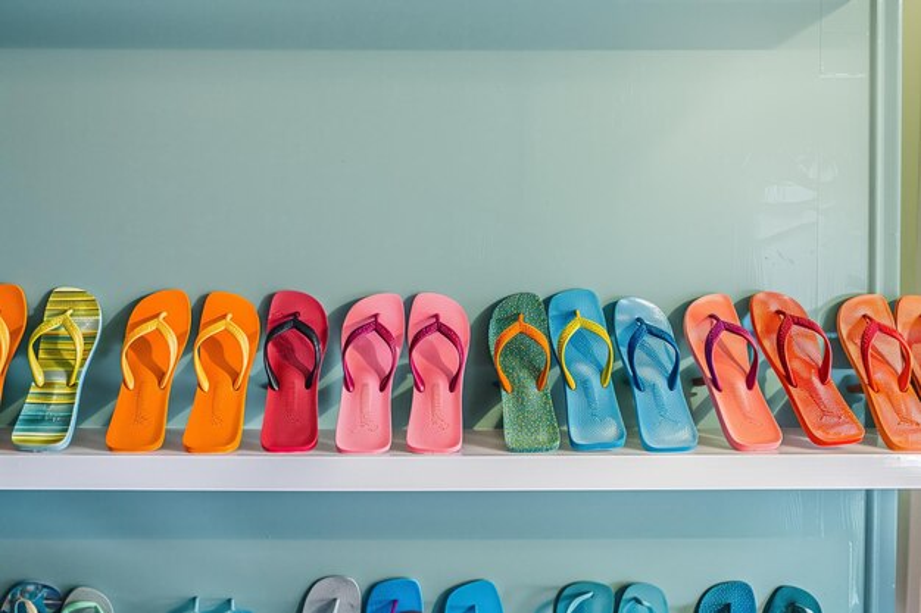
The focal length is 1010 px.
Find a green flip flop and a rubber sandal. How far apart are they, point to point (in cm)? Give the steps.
Green flip flop: pixel (524, 374), depth ≈ 157.9 cm
Rubber sandal: pixel (58, 369), depth ≈ 156.2 cm
Offset in the image plane ≈ 72.1 cm
Depth offset = 157.9 - 156.2 = 1.7 cm
Total distance = √(offset in the image plane² + depth offset²) = √(72.1² + 1.7²) = 72.1 cm
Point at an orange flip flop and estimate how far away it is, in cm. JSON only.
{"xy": [149, 371], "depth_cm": 157.5}
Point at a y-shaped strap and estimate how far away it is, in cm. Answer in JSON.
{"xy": [74, 337], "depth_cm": 152.0}
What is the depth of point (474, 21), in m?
1.592
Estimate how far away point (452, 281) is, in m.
1.612
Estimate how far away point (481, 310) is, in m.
1.614
